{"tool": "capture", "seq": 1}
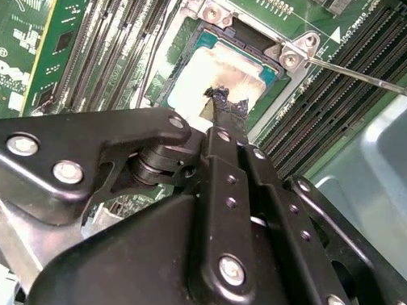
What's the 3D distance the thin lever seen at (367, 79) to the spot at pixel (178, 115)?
Around 0.074 m.
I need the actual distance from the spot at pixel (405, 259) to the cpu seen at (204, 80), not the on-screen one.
0.125 m
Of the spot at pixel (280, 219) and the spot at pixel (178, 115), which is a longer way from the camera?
The more distant is the spot at pixel (178, 115).
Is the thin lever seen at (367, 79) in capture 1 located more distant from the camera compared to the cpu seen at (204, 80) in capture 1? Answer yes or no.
No.
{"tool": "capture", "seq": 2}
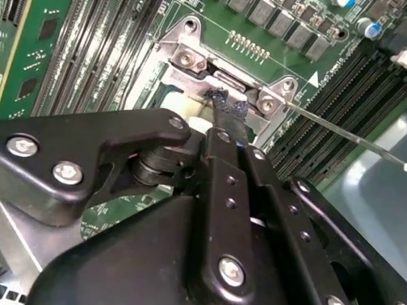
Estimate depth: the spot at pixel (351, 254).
It's about 0.101 m away.
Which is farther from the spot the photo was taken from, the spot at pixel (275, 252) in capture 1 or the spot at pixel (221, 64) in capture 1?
That would be the spot at pixel (221, 64) in capture 1.
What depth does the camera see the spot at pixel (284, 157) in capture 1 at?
Roughly 0.205 m.
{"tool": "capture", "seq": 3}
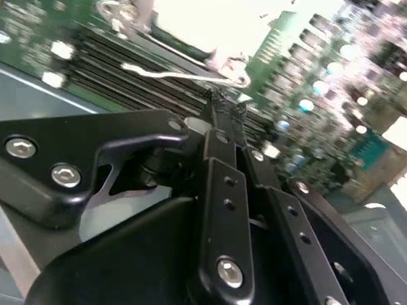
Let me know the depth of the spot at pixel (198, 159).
I'd say 0.111 m.
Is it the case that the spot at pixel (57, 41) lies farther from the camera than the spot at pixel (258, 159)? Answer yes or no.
Yes.
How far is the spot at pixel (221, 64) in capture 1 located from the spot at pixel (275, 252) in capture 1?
About 0.105 m.
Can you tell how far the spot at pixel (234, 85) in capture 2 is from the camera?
Maybe 0.151 m.
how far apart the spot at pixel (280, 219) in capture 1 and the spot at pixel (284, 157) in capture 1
About 0.120 m, straight-line.
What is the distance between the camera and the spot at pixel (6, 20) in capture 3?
The spot at pixel (6, 20) in capture 3 sits about 0.186 m away.
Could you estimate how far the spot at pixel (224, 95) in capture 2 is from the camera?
About 0.153 m from the camera.
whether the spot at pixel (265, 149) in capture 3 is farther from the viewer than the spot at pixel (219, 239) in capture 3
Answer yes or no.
Yes.
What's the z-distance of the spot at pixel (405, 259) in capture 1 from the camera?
Somewhere near 0.143 m.
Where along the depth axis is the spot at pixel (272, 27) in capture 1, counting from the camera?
The spot at pixel (272, 27) in capture 1 sits about 0.158 m away.
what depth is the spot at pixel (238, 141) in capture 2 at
I'd estimate 0.134 m.
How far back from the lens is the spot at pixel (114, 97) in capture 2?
0.158 m or so.
